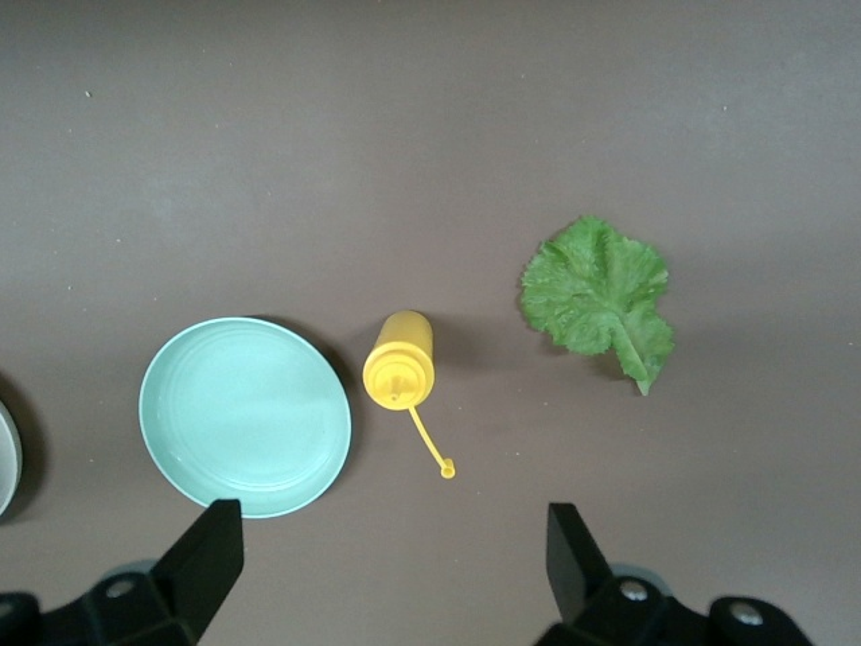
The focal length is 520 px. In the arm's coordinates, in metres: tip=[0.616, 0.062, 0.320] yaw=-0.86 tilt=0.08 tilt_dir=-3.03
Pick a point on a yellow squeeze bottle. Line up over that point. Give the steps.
Yellow squeeze bottle: pixel (398, 364)
Where the gripper would land: (426, 365)
Offset right in the picture ~ -0.017 m
Offset up in the picture ~ 0.004 m
Picture right, in the arm's axes = (cos(yaw), sin(yaw)) = (cos(-0.86), sin(-0.86)) = (0.652, -0.758)
Picture up, in the arm's axes = (-sin(yaw), cos(yaw)) = (0.758, 0.652)
Move = offset right * picture right + offset up * picture up = -0.017 * (0.652, -0.758) + 0.004 * (0.758, 0.652) = (-0.008, 0.015) m
Target = tip + move = (0.616, 0.062) + (-0.008, 0.015) = (0.608, 0.077) m
Length of the move = sqrt((-0.008)**2 + 0.015**2) = 0.017 m
Lined up to begin with (within 0.02 m)? 0.017 < 0.02, so yes
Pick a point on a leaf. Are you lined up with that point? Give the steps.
Leaf: pixel (593, 283)
Where the gripper would land: (426, 365)
Offset right in the picture ~ 0.142 m
Offset up in the picture ~ 0.040 m
Picture right, in the arm's axes = (cos(yaw), sin(yaw)) = (cos(-0.86), sin(-0.86)) = (0.652, -0.758)
Picture up, in the arm's axes = (-sin(yaw), cos(yaw)) = (0.758, 0.652)
Move = offset right * picture right + offset up * picture up = 0.142 * (0.652, -0.758) + 0.040 * (0.758, 0.652) = (0.123, -0.082) m
Target = tip + move = (0.616, 0.062) + (0.123, -0.082) = (0.739, -0.020) m
Length of the move = sqrt(0.123**2 + (-0.082)**2) = 0.148 m
Lined up (within 0.02 m)? 0.148 >= 0.02, so no
